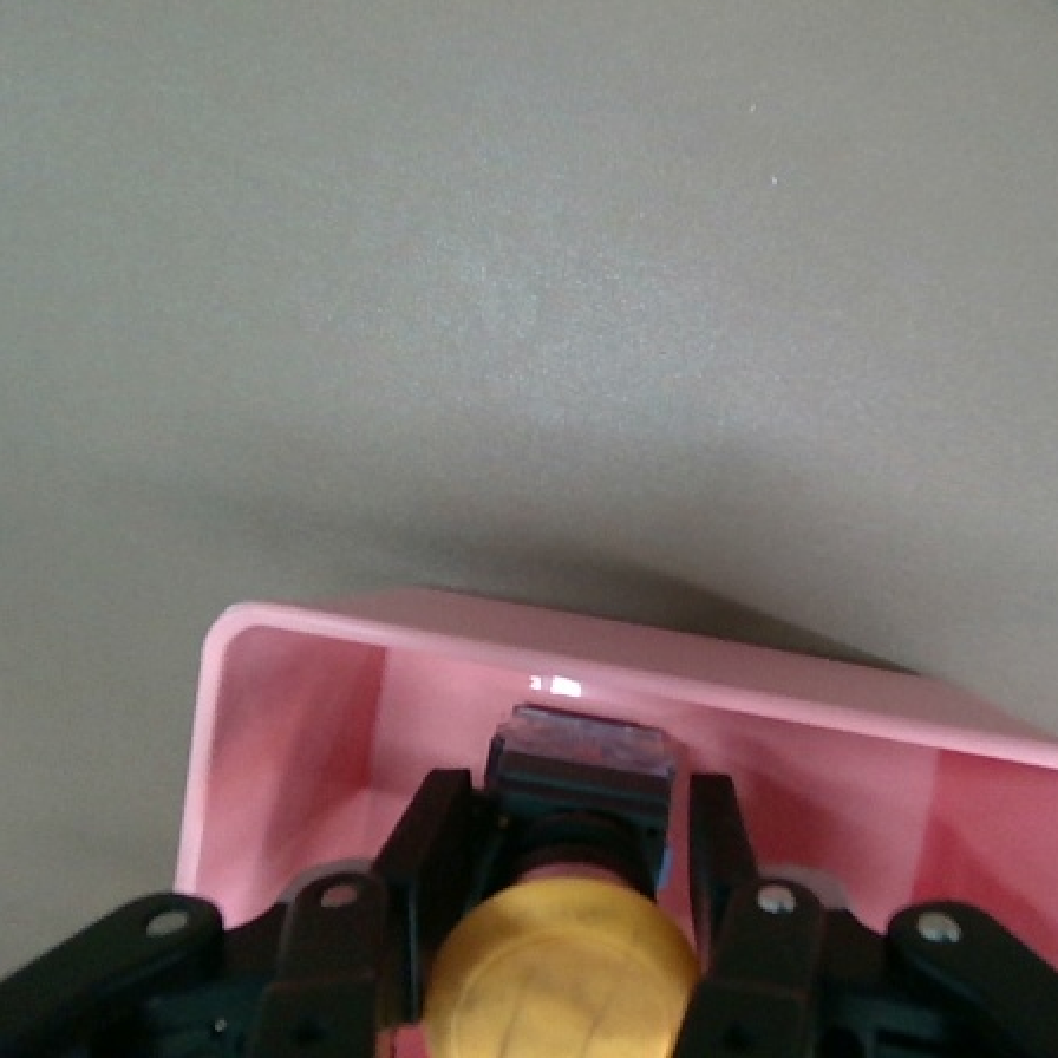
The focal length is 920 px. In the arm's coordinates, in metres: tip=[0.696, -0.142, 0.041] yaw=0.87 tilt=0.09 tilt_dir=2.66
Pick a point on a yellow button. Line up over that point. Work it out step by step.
Yellow button: at (563, 964)
Spot straight below the gripper: (585, 827)
Gap right in the picture ≈ 0.001 m
Gap up in the picture ≈ 0.002 m
Picture right, in the arm's axes = (cos(yaw), sin(yaw)) = (cos(0.87), sin(0.87)) = (0.645, 0.764)
Picture up, in the arm's axes = (-sin(yaw), cos(yaw)) = (-0.764, 0.645)
Move = gap right × picture right + gap up × picture up = 0.001 × (0.645, 0.764) + 0.002 × (-0.764, 0.645) = (-0.001, 0.002) m
New position = tip + move = (0.696, -0.142) + (-0.001, 0.002) = (0.695, -0.140) m
Length of the move = √((-0.001)² + 0.002²) = 0.002 m
Lined up to begin with (within 0.02 m)? 0.002 < 0.02, so yes
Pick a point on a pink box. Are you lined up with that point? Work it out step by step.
Pink box: at (889, 780)
Spot straight below the gripper: (585, 827)
Gap right in the picture ≈ 0.065 m
Gap up in the picture ≈ -0.007 m, ignoring height (the point only appears above the landing spot because of the viewpoint)
Picture right, in the arm's axes = (cos(yaw), sin(yaw)) = (cos(0.87), sin(0.87)) = (0.645, 0.764)
Picture up, in the arm's axes = (-sin(yaw), cos(yaw)) = (-0.764, 0.645)
Move = gap right × picture right + gap up × picture up = 0.065 × (0.645, 0.764) + (-0.007) × (-0.764, 0.645) = (0.047, 0.045) m
New position = tip + move = (0.696, -0.142) + (0.047, 0.045) = (0.743, -0.097) m
Length of the move = √(0.047² + 0.045²) = 0.065 m
Lined up (within 0.02 m)? 0.065 ≥ 0.02, so no
